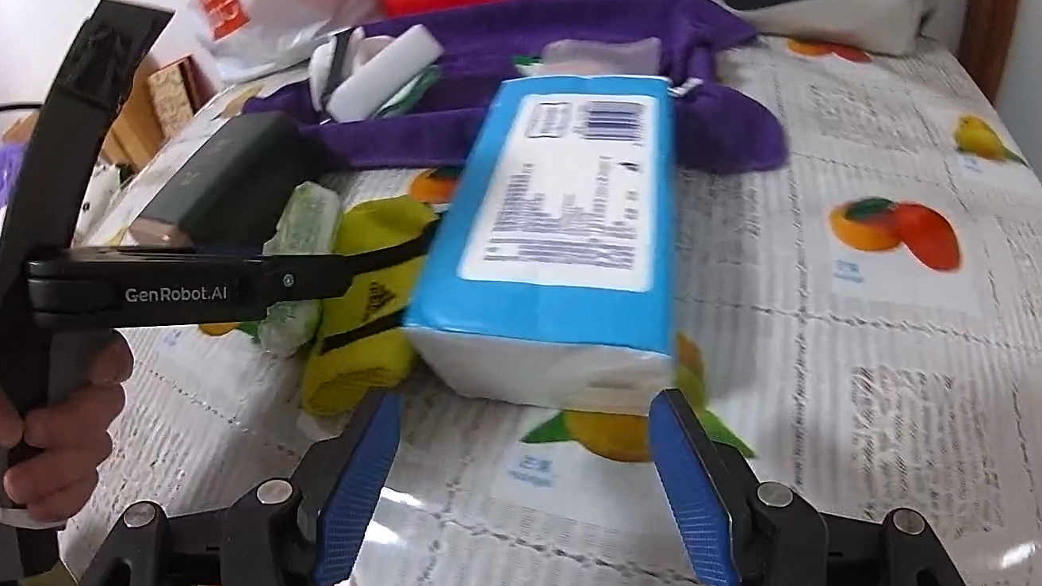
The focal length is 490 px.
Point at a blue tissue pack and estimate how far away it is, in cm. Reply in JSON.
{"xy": [543, 295], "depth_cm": 15.2}
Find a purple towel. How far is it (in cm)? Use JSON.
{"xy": [723, 131], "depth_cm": 24.5}
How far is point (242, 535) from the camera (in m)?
0.060
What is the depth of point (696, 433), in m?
0.092
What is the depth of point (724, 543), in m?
0.066
